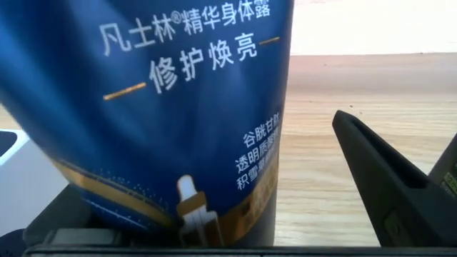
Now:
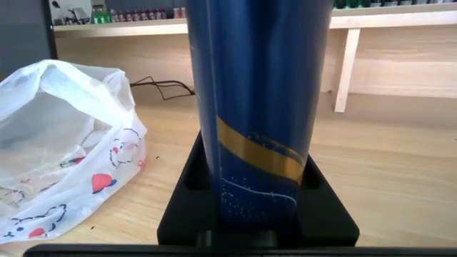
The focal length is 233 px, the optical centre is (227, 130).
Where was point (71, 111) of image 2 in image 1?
out of view
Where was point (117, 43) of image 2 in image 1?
out of view
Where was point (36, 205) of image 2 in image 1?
out of view
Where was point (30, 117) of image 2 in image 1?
out of view
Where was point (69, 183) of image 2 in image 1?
out of view
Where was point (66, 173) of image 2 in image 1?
out of view
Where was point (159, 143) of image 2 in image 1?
out of view
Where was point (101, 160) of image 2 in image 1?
out of view
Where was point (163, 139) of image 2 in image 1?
out of view
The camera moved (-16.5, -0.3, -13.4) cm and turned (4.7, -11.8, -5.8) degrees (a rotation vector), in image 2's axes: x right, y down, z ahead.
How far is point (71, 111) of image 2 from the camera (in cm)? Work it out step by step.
Match in image 1: out of view, so can't triangulate
Depth by eye: about 47.0 cm
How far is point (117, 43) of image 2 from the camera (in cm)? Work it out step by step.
Match in image 1: out of view, so can't triangulate
Depth by eye: about 65.6 cm
